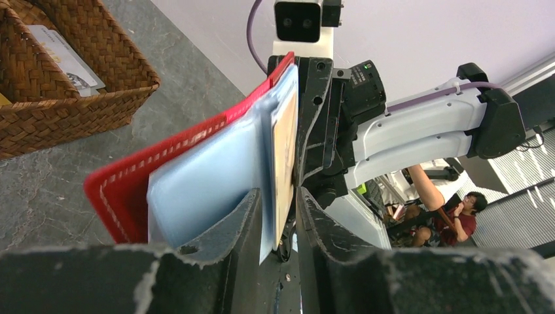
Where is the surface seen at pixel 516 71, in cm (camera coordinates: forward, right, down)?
(66.0, 55.1, -20.3)

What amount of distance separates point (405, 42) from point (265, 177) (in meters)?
0.620

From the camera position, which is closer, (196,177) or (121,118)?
(196,177)

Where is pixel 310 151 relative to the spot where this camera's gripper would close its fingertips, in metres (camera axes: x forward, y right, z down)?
(0.119, 0.029, -0.025)

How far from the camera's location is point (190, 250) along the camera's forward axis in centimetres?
7.0

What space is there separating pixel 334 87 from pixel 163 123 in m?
0.265

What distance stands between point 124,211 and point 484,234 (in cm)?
466.3

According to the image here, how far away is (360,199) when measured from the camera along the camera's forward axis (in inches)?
37.65

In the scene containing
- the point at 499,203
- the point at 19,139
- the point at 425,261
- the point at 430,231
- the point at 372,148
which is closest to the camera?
the point at 425,261

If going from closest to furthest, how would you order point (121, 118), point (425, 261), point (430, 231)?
point (425, 261), point (121, 118), point (430, 231)

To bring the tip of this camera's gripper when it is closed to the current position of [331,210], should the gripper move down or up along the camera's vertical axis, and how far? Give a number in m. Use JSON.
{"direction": "down", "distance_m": 0.114}

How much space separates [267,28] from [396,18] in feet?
0.916

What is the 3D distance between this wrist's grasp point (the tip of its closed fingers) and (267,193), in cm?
0.7

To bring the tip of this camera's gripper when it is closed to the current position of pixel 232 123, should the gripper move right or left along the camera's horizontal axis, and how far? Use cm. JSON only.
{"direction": "left", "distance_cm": 2.0}

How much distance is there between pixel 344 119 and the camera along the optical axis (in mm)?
358

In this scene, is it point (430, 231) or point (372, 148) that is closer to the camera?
point (372, 148)

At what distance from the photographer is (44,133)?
24.1 cm

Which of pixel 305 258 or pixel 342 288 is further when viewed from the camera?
pixel 305 258

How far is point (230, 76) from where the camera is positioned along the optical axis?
69.1 cm

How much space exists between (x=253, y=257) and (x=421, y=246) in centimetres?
374.1

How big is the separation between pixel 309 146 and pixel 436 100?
22.9 centimetres

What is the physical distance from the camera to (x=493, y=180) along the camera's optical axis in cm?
93.6

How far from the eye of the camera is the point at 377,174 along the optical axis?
0.452 metres

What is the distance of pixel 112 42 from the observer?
1.098 ft

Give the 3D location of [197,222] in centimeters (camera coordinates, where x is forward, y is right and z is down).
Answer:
(11.5, -3.4, 2.6)

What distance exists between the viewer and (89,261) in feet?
0.107

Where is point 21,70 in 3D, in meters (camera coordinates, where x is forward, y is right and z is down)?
(0.245, -0.227, -0.077)
